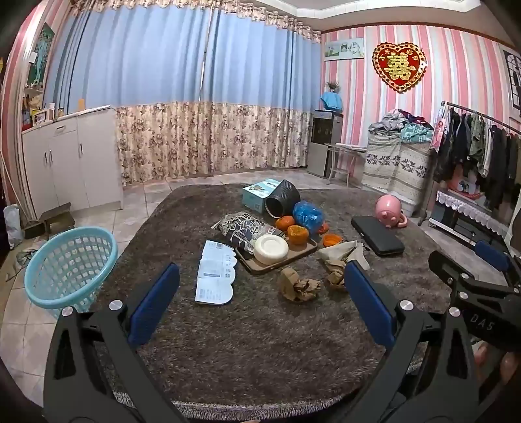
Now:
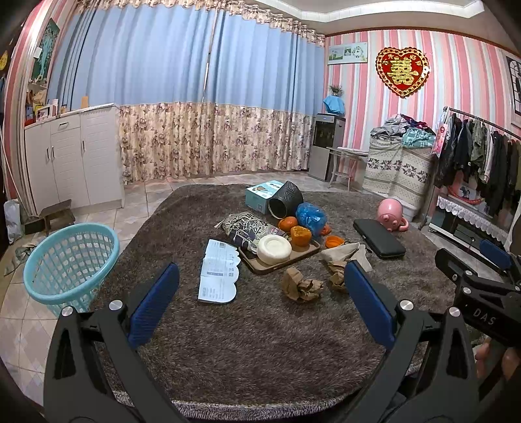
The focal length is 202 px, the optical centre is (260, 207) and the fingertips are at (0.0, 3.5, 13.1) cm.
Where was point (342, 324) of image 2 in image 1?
[339, 324]
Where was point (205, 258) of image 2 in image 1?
[202, 259]
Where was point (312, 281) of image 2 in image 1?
[308, 281]
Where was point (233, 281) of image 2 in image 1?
[230, 282]
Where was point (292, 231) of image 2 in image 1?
[289, 230]
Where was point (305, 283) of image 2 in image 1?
[301, 283]
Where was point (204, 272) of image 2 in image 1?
[201, 274]
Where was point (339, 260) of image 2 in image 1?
[336, 259]
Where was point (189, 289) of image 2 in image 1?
[187, 291]
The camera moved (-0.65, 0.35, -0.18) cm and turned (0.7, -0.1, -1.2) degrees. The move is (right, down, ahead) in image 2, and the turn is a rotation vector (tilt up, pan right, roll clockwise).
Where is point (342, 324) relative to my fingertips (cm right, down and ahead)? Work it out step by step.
Match in image 1: (339, 324)
Lens distortion: too large to triangulate
Estimated depth ≈ 21.0 cm
Right of the camera ≈ 10.5 cm
Down from the camera ≈ 15.0 cm
From the fingertips = (right, down, depth) - fingertips = (10.5, 15.0, 21.0) - (0.0, 3.5, 13.1) = (10.5, 11.5, 7.9) cm
Between the fingers? no
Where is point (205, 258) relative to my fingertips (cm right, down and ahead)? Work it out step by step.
Match in image 1: (202, 259)
Lens distortion: small
With the camera's turn undone = (202, 259) rotated by (-0.7, 0.1, 1.2) degrees = (201, 260)
Shift in x = 201 - 205 = -4 px, too small to triangulate
Estimated depth ≈ 28.0 cm
Right of the camera ≈ -8.0 cm
Down from the camera ≈ 7.4 cm
From the fingertips = (right, down, depth) - fingertips = (-8.0, 7.4, 28.0) - (0.0, 3.5, 13.1) = (-8.0, 3.9, 14.9) cm
Between the fingers? no
